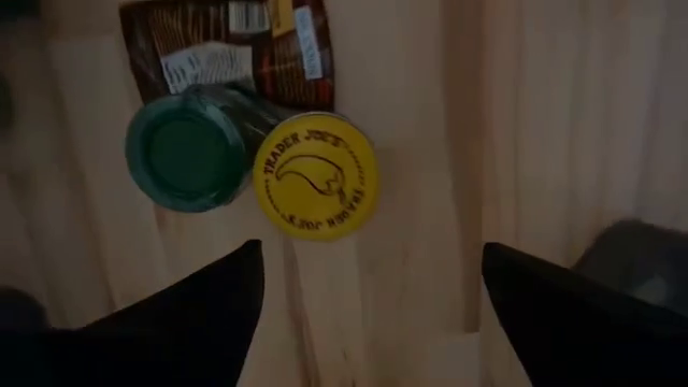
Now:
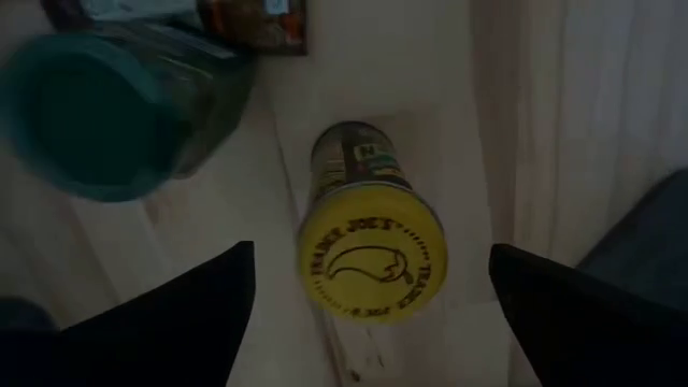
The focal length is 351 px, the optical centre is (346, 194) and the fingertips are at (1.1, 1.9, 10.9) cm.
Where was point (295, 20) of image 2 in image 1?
[326, 84]
